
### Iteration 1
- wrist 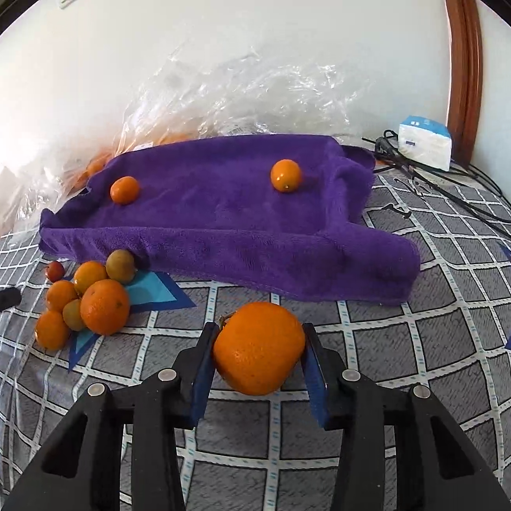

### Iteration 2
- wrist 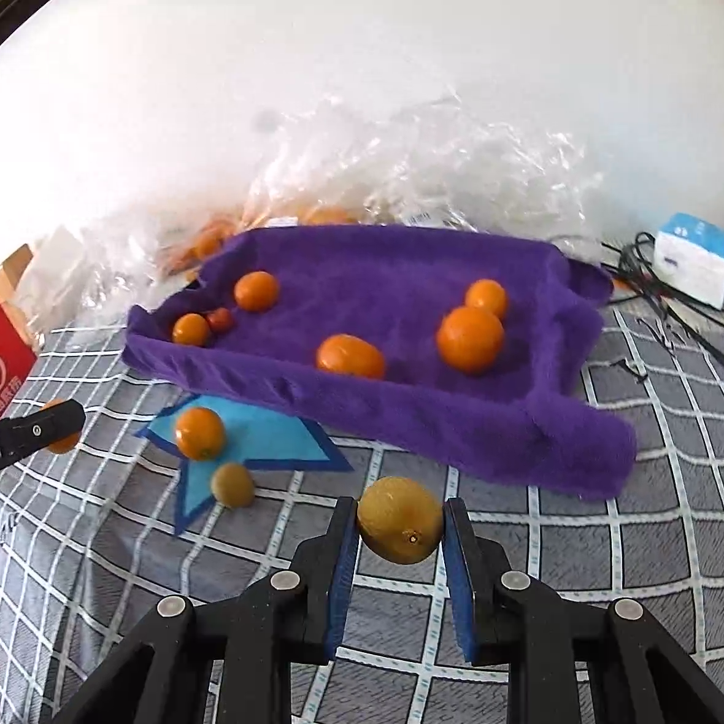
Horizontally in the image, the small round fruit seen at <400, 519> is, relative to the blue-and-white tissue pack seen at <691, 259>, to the left.
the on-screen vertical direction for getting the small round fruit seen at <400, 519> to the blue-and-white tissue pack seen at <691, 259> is up
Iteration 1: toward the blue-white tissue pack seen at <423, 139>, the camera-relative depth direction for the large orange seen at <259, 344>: farther
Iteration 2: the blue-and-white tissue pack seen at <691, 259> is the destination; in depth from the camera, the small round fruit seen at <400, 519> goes farther
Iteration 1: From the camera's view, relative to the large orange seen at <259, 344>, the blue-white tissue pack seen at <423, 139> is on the right.
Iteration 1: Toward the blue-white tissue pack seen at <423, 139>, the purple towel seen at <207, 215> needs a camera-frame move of 0.289 m right, 0.140 m up and 0.040 m forward.
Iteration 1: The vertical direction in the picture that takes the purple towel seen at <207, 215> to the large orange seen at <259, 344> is down.
